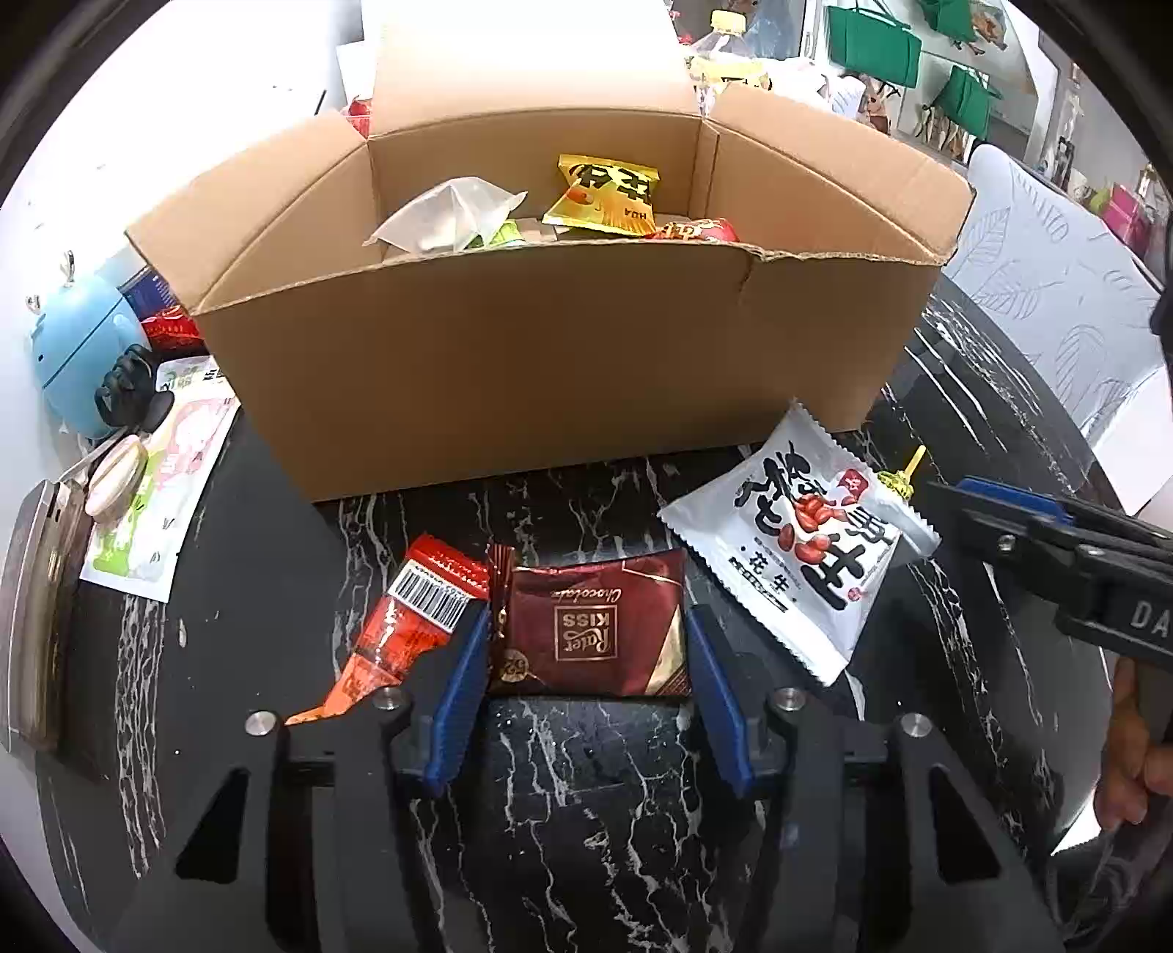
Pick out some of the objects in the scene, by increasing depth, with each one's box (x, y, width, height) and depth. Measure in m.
cardboard box: [128, 0, 843, 500], 0.102 m
brown chocolate packet: [487, 544, 204, 153], 0.115 m
white plastic wrapper: [659, 403, 281, 282], 0.123 m
red orange snack packet: [286, 534, 202, 191], 0.126 m
white plastic wrapper: [364, 177, 163, 78], 0.191 m
yellow snack packet: [543, 154, 115, 83], 0.241 m

